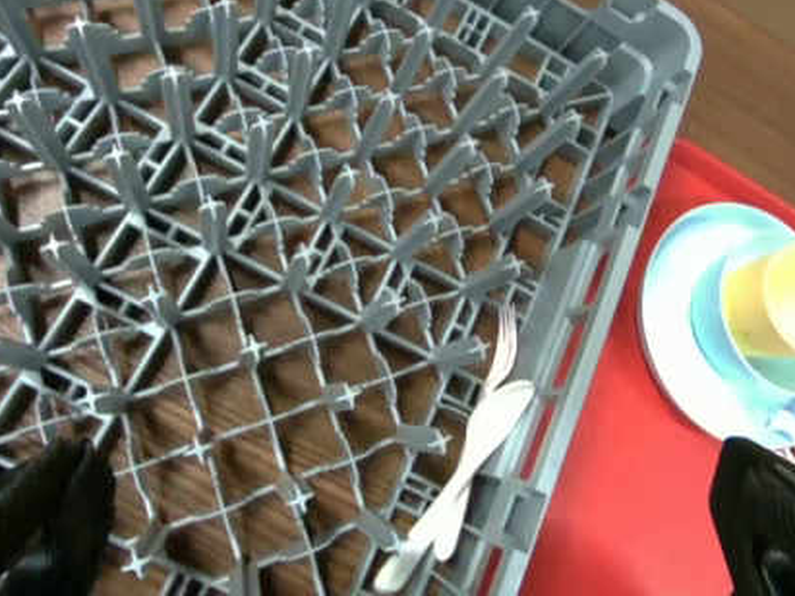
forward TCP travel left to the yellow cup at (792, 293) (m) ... 0.271
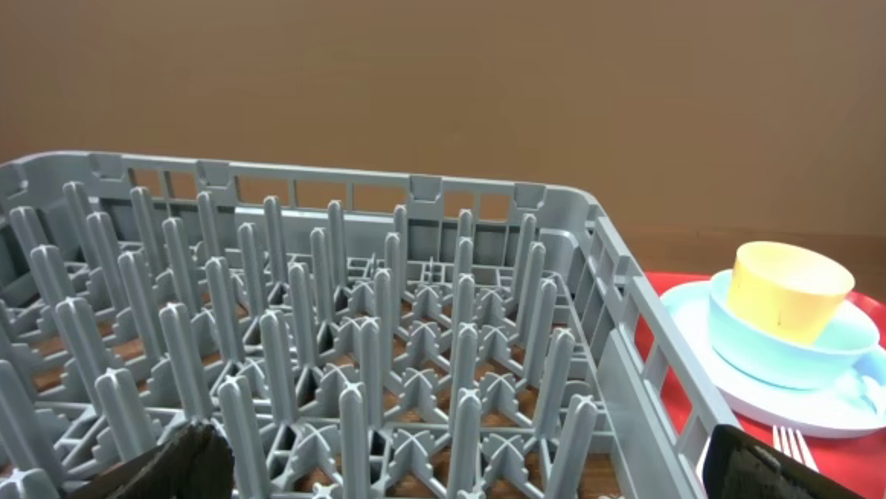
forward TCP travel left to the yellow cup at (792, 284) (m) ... 0.214
